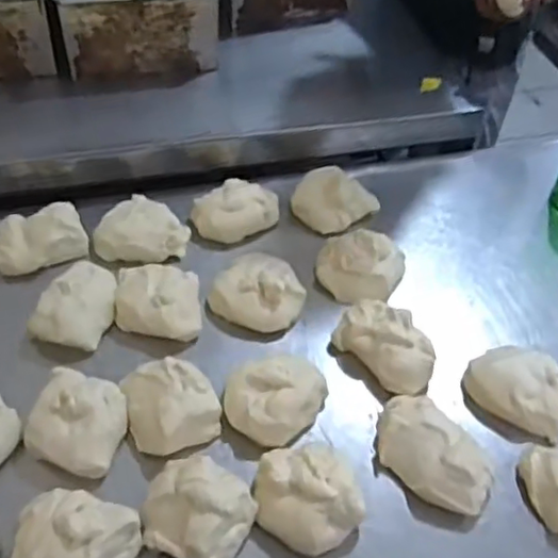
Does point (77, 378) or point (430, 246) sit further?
point (430, 246)

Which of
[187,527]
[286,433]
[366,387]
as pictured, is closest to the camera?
[187,527]

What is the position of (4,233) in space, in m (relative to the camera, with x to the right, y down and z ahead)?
(-0.394, -0.064, 0.932)

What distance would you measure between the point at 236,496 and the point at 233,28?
92.8cm

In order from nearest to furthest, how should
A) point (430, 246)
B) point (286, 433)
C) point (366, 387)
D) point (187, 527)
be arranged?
1. point (187, 527)
2. point (286, 433)
3. point (366, 387)
4. point (430, 246)

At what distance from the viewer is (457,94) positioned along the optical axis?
1158 mm

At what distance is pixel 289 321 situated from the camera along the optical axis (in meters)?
0.878

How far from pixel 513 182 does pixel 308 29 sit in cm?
50.4

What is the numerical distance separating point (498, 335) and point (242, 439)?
38.5 cm

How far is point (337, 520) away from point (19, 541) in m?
0.321

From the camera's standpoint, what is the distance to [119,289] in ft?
2.913

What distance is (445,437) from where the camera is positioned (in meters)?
0.733

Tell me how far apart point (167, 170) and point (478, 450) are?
641 millimetres

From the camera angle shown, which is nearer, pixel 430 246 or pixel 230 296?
pixel 230 296

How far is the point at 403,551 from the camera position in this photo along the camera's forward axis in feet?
2.289

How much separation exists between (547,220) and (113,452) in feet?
2.447

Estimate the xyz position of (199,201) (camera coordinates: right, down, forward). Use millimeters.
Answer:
(-121, -115, 991)

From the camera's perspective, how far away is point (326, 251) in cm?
92.7

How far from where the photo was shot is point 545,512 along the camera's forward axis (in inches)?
28.40

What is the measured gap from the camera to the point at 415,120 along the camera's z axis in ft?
3.761

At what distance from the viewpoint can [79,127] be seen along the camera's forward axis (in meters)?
1.084

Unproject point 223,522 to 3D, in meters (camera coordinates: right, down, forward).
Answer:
(-0.057, 0.245, 0.655)
